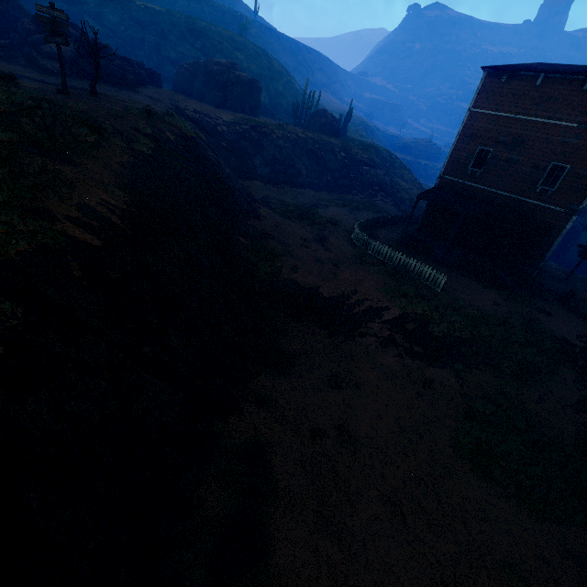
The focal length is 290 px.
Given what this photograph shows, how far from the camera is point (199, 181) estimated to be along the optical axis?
1473cm

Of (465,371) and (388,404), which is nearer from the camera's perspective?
(388,404)

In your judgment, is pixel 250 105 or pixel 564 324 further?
pixel 250 105

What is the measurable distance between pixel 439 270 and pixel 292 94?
5835 cm

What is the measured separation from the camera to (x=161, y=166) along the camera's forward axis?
12852 millimetres

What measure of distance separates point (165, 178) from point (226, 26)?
78.7 m

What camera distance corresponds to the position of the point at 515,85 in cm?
1684

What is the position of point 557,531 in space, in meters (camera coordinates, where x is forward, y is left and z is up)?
(8.55, -7.68, -6.93)

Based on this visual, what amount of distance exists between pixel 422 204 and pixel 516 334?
2695 centimetres

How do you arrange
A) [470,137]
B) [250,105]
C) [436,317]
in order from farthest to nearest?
1. [250,105]
2. [470,137]
3. [436,317]

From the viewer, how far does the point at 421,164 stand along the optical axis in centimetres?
7425

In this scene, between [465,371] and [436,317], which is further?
[436,317]

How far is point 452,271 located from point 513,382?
8.01 m

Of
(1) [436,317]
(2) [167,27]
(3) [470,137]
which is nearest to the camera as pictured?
(1) [436,317]

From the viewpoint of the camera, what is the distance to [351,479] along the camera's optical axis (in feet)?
28.2

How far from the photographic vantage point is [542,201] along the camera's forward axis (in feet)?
56.3

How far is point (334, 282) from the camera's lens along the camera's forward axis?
50.9 feet

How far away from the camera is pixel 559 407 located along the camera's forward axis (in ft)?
41.7

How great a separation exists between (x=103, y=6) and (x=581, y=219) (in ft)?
260

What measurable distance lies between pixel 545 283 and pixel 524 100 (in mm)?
12170

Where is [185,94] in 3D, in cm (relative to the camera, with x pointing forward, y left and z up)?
(3969, 1457, 2698)

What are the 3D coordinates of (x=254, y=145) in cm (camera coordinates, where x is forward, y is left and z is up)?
(3103, 412, 1566)

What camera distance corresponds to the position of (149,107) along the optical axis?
16391 millimetres
